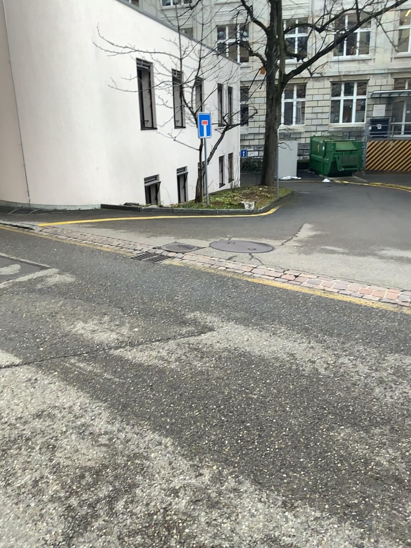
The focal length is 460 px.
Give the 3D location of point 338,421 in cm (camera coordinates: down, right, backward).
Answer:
(89, 77, -264)

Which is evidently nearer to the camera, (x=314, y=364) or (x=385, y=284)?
(x=314, y=364)

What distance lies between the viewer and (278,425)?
2602 millimetres

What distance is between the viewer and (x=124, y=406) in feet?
9.00

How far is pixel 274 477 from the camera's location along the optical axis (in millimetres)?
2221

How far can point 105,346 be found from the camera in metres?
3.49

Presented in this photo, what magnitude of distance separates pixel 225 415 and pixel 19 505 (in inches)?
45.8

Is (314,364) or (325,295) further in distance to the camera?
(325,295)

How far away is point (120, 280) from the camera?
4930 millimetres

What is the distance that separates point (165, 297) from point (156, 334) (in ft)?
2.62

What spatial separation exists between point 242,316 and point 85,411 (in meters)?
1.75

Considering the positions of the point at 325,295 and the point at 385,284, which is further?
the point at 385,284

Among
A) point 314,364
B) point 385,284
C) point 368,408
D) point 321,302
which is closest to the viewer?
point 368,408

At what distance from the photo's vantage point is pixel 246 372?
3.16 meters

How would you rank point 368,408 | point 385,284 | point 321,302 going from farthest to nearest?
point 385,284
point 321,302
point 368,408

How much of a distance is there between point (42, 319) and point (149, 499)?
2.25 meters

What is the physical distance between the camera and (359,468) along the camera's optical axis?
228 centimetres

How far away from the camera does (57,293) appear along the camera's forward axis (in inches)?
177

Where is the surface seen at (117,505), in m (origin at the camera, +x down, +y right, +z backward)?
(1.06, -0.39, -2.04)

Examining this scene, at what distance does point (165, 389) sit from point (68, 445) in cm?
72

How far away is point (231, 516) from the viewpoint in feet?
6.57

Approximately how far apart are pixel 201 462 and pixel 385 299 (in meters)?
2.92

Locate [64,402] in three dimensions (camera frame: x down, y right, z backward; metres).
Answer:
(0.82, -0.86, -2.78)
